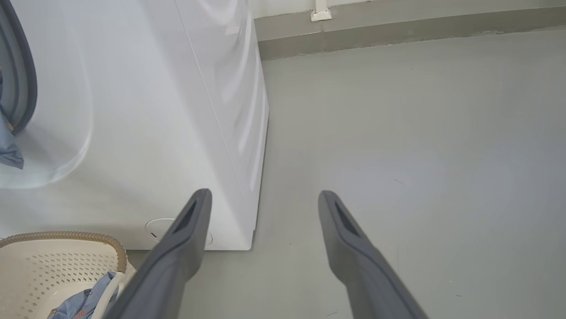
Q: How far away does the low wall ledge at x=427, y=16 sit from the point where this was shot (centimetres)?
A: approximately 80.6 cm
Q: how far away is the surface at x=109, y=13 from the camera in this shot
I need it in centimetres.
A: approximately 17.0 cm
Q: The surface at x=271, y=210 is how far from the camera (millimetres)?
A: approximately 503 mm
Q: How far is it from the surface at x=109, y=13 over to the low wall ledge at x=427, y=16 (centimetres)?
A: approximately 89.4 cm
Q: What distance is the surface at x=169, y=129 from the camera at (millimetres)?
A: approximately 246 mm
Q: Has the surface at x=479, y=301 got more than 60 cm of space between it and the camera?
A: no
